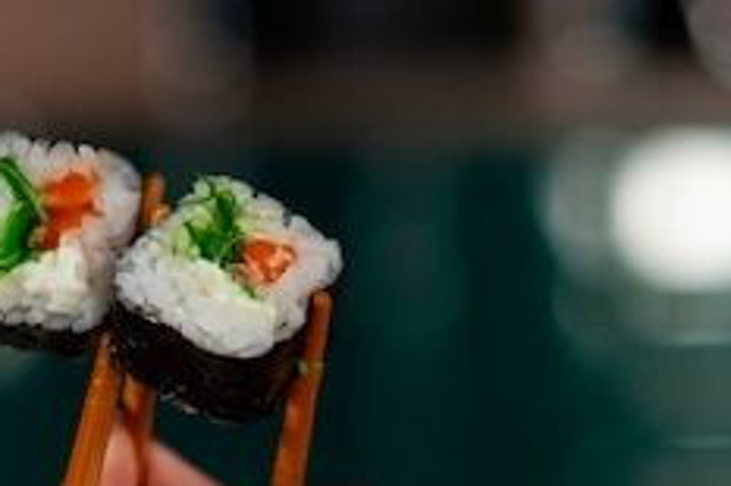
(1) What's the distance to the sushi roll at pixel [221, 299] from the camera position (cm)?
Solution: 62.6 cm.
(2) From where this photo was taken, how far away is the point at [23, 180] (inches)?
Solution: 24.8 in.
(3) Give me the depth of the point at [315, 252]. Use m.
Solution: 0.637 m.
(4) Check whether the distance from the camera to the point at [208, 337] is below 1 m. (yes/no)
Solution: Yes.
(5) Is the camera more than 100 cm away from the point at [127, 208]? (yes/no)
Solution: No.
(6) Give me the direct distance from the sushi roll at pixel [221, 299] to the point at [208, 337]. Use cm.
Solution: 0.7 cm.
